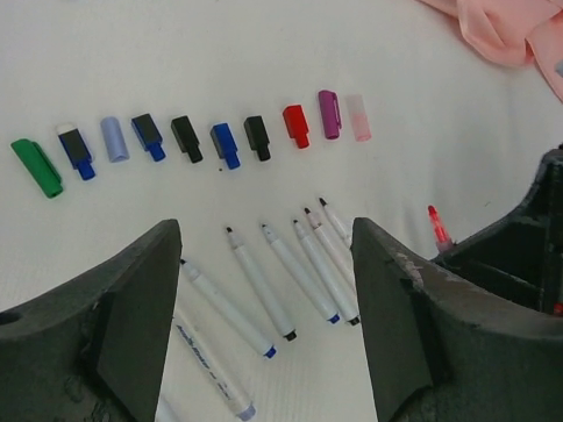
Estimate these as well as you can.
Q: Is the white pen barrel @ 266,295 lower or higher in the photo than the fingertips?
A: lower
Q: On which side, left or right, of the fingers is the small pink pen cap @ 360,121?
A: right
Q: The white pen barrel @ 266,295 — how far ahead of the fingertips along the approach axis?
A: 49 mm
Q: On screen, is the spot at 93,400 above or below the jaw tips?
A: below
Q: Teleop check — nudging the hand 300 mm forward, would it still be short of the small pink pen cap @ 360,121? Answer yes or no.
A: no
